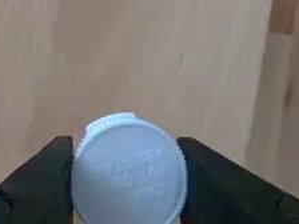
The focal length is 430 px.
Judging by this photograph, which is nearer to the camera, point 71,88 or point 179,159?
point 179,159

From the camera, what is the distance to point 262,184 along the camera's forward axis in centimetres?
8.3

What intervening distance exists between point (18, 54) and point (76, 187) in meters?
0.08

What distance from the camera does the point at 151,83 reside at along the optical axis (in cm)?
16.1

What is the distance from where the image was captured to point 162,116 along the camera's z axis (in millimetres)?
161

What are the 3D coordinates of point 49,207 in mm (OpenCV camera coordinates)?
(-16, 15, 69)

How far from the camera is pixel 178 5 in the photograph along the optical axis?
0.16 meters

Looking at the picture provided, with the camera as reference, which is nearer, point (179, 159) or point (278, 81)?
point (179, 159)

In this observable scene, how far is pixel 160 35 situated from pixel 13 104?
60 millimetres

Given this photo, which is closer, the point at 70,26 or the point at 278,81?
the point at 70,26

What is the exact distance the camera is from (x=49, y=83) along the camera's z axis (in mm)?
155

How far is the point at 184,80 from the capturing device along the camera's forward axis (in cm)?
16.3

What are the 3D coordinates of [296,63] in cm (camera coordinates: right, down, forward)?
(10.5, -3.6, 32.7)

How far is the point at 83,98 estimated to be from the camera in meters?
0.16

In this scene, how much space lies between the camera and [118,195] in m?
0.09

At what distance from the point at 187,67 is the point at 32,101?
0.06 m

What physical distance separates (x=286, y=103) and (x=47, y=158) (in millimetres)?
264

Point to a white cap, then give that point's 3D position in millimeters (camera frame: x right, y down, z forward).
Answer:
[128,177], at (-4, 13, 88)
